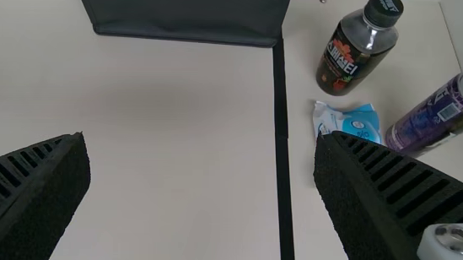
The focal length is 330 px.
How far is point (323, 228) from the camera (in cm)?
42.4
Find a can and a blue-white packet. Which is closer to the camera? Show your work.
Can: pixel (462, 104), depth ~ 35.2 cm
Blue-white packet: pixel (358, 121), depth ~ 43.1 cm
Depths: 35.2 < 43.1
Answer: can
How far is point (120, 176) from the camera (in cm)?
43.0
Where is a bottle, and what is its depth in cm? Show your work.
Position in the image: (364, 35)
Edges: (338, 23), (380, 61)
Size in pixels = sqrt((380 - 338)**2 + (61 - 23)**2) = 57 px
Real size ~ 7.2 cm
Distance = focal length * real size / size in pixels = 330 * 7.2 / 57 = 41.7 cm
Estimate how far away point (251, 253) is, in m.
0.40
